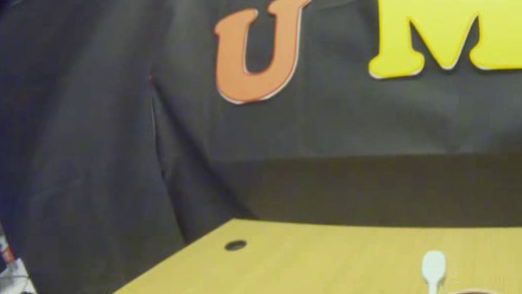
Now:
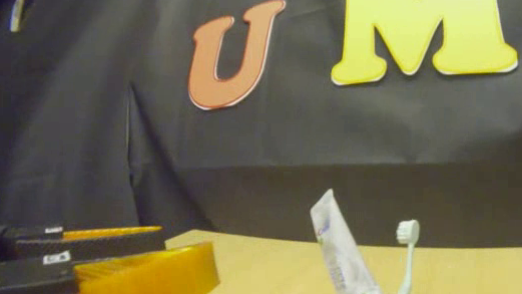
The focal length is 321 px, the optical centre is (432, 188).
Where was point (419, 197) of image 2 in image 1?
[459, 182]
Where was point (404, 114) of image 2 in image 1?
[443, 108]
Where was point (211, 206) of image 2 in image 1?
[250, 195]
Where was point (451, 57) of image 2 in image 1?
[487, 53]
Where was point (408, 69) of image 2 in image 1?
[446, 64]
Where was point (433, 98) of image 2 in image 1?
[470, 92]
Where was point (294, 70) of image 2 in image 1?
[328, 63]
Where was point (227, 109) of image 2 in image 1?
[261, 103]
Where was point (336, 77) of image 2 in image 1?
[374, 71]
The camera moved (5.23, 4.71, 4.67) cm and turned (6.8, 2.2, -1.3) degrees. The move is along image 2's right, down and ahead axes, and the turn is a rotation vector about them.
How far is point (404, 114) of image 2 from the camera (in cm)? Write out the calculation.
Match in image 1: (443, 108)
Lens distortion: too large to triangulate
Estimated depth ≈ 56.0 cm
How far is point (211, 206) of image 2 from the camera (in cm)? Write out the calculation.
Match in image 1: (250, 195)
Lens distortion: too large to triangulate
Estimated depth ≈ 64.2 cm
